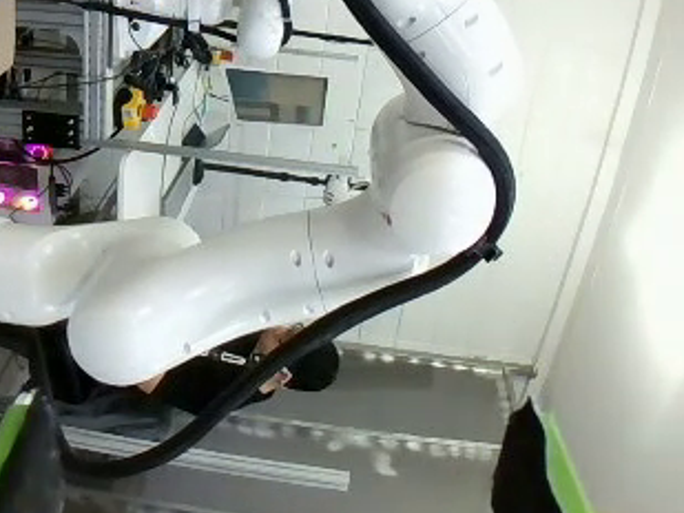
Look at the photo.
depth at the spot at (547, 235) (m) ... 3.757
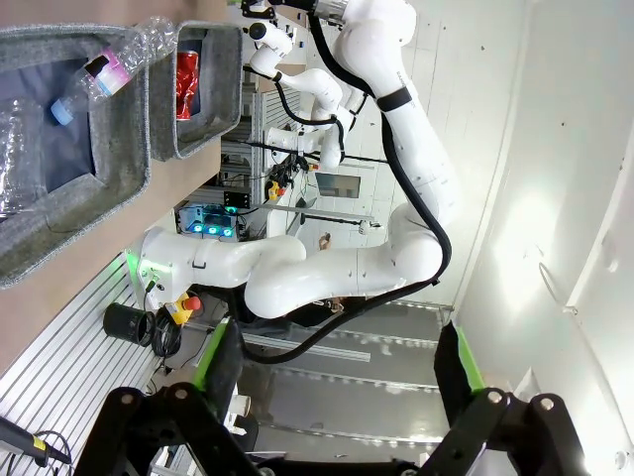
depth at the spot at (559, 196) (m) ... 2.115
